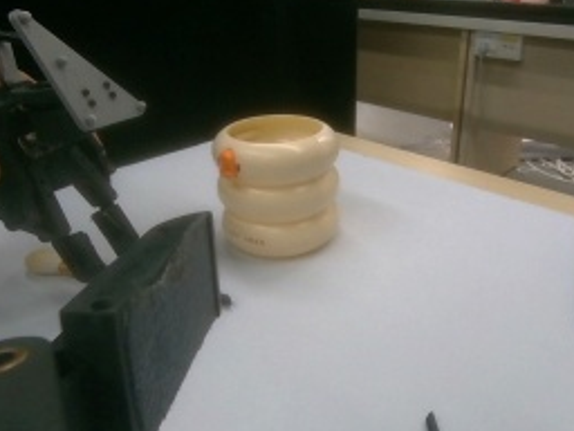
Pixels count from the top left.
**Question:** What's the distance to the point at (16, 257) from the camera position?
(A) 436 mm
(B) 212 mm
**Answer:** A

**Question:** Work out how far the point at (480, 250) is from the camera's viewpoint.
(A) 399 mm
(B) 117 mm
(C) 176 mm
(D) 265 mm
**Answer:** A

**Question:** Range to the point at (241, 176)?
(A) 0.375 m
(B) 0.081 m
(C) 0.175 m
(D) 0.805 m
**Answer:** A

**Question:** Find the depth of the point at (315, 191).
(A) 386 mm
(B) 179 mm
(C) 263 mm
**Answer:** A

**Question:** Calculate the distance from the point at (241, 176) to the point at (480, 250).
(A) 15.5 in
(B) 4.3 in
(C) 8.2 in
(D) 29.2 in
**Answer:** C

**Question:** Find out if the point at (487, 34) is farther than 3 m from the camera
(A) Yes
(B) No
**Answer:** B

